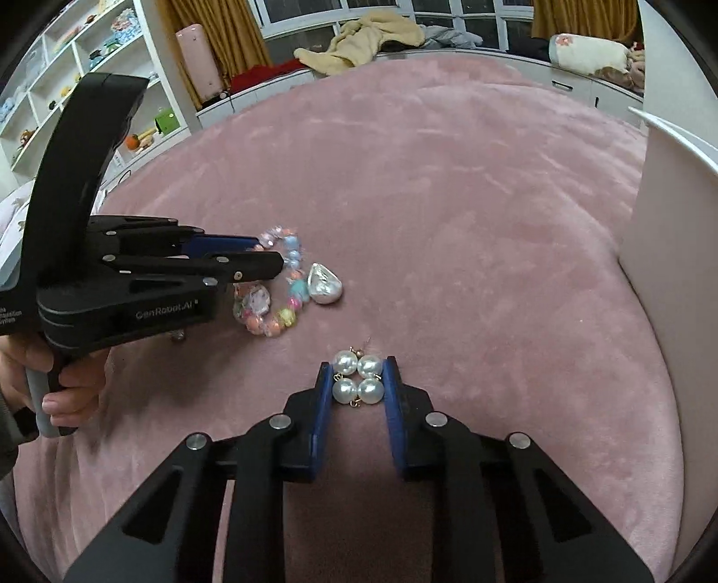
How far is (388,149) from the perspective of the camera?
223mm

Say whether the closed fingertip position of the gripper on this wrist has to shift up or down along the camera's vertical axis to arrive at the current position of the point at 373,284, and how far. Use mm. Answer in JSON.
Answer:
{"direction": "up", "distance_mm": 43}

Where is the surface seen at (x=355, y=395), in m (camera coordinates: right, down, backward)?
(-0.001, 0.039, -0.105)

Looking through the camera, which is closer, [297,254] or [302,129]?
[297,254]

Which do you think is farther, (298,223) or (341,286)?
(298,223)

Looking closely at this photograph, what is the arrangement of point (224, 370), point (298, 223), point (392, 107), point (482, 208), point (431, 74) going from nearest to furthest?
point (224, 370)
point (482, 208)
point (298, 223)
point (392, 107)
point (431, 74)

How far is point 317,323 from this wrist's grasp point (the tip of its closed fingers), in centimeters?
3.3

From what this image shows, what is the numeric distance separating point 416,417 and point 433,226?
4.40 inches

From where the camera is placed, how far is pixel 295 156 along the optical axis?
24.9 cm

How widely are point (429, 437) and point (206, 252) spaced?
0.162 m

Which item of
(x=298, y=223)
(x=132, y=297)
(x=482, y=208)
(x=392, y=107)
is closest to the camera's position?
(x=132, y=297)

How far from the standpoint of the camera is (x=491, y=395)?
91 mm

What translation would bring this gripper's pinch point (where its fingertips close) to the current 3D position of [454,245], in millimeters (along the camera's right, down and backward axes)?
(51, -65, -13)

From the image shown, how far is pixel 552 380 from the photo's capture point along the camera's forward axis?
0.281 ft

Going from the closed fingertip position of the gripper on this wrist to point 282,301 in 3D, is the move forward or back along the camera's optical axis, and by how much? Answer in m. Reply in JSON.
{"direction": "forward", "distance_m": 0.019}

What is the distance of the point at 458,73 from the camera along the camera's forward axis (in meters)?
0.383

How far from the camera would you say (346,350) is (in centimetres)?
12.0

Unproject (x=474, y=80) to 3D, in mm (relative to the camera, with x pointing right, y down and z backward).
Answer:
(224, -422, -376)

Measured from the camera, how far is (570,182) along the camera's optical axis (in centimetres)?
15.8

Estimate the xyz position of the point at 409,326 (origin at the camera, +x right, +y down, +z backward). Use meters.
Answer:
(0.022, 0.013, -0.120)

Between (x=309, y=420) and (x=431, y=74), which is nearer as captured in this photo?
(x=309, y=420)

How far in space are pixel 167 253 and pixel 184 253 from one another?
0.011 m

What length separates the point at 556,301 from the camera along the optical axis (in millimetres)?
107

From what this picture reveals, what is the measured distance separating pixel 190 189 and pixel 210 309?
0.275 meters

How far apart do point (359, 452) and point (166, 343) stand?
144 mm

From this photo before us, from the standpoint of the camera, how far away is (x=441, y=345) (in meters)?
0.110

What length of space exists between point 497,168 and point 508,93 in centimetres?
29.0
